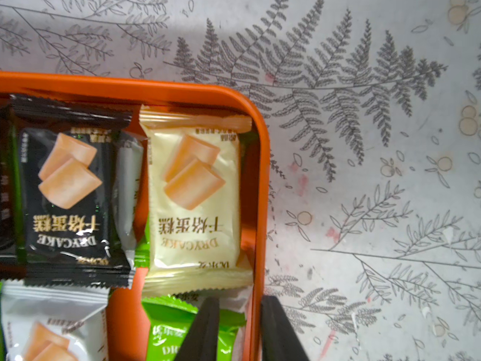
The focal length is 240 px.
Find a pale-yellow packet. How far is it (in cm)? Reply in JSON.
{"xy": [193, 150], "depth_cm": 11.4}
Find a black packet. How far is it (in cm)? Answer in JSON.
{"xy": [68, 240], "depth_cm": 11.9}
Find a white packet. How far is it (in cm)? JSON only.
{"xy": [53, 320], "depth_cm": 11.9}
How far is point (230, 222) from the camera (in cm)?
11.7
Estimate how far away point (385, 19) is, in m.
0.140
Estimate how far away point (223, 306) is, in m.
0.122
